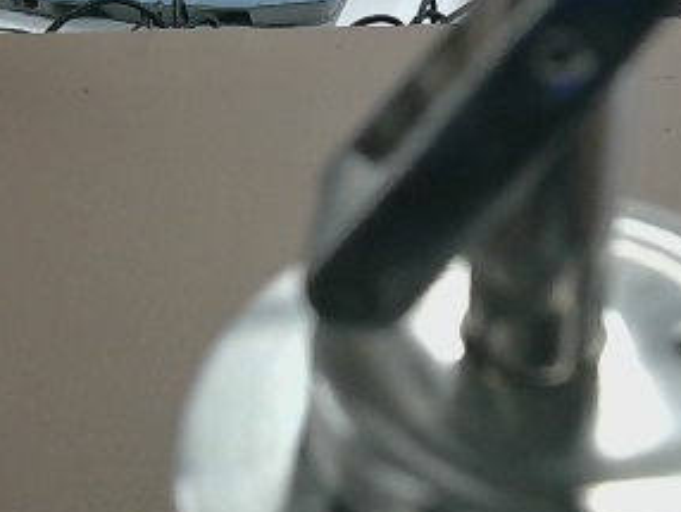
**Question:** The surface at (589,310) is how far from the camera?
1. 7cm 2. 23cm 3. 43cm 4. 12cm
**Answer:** 4

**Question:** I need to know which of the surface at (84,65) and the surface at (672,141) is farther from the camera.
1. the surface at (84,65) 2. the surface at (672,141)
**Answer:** 1

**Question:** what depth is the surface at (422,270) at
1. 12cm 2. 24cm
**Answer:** 1

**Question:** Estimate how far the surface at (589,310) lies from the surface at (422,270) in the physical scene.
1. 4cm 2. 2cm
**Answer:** 2

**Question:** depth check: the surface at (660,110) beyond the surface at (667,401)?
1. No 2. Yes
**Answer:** 2

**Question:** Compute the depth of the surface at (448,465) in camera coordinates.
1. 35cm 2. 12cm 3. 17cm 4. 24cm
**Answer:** 2

